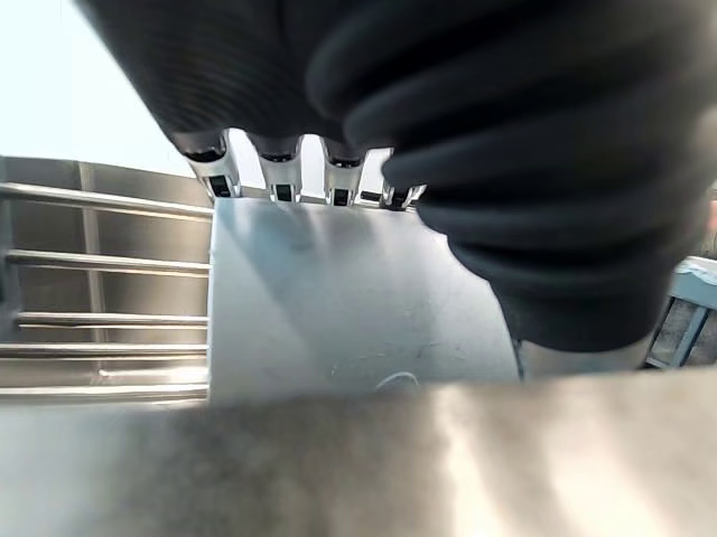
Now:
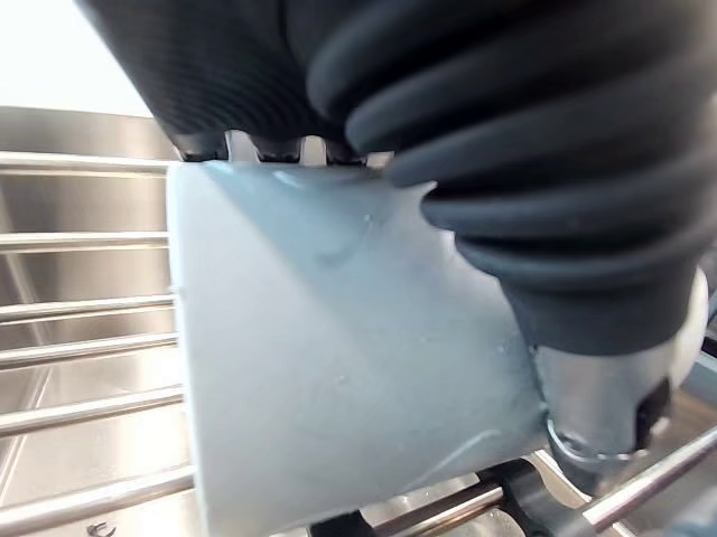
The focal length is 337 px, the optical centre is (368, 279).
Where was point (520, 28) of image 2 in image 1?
on the gripper
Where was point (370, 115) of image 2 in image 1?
on the gripper
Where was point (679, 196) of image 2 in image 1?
on the gripper
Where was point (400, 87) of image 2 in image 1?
on the gripper
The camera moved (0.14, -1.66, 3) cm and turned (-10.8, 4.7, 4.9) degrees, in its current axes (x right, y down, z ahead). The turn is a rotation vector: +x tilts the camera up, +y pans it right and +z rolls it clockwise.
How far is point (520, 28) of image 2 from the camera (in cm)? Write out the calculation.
Same point in image 1: it moves with the camera, so can't triangulate
Depth by eye ~ 4.1 cm
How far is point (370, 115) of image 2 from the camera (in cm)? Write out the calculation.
Same point in image 1: it moves with the camera, so can't triangulate
Depth by eye ~ 5.4 cm
